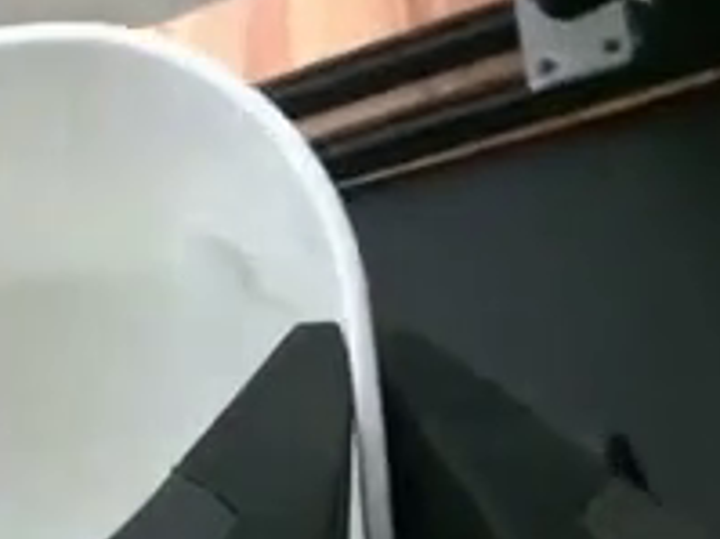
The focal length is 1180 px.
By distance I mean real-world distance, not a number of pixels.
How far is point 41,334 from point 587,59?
1.389ft

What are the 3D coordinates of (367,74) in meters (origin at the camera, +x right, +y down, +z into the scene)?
(0.003, -0.102, 0.604)

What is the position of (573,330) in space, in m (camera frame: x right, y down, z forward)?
(0.085, 0.024, 0.491)

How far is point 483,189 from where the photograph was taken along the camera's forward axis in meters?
0.551

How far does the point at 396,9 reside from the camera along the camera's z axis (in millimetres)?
634

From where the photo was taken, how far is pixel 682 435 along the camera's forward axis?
449 millimetres

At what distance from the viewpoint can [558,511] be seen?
72 mm

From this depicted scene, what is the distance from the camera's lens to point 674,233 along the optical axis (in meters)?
0.496

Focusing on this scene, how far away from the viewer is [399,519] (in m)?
0.090

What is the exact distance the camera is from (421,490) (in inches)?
3.31

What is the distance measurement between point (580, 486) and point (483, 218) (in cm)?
47.0

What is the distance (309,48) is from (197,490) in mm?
592

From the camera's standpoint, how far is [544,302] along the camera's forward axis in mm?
504

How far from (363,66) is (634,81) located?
0.464ft

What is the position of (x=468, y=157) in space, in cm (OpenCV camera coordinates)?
(5.0, -5.4, 56.4)

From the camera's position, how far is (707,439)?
444 millimetres
